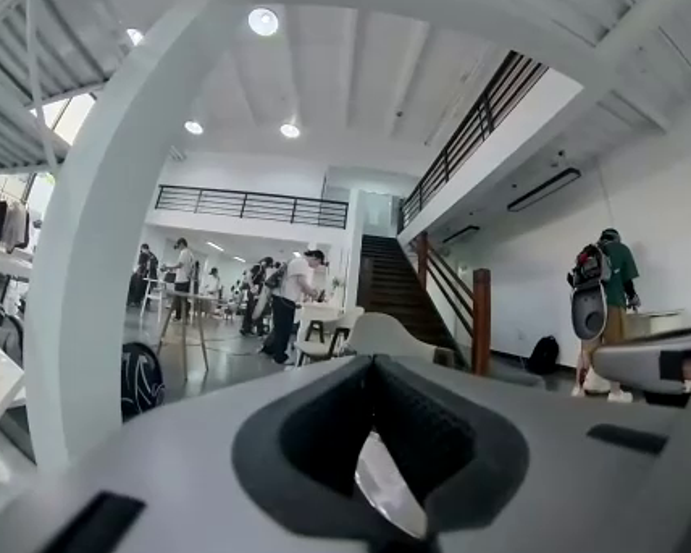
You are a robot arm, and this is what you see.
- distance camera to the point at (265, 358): 3.17 m.
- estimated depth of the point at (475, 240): 4.58 m.
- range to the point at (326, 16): 3.21 m.
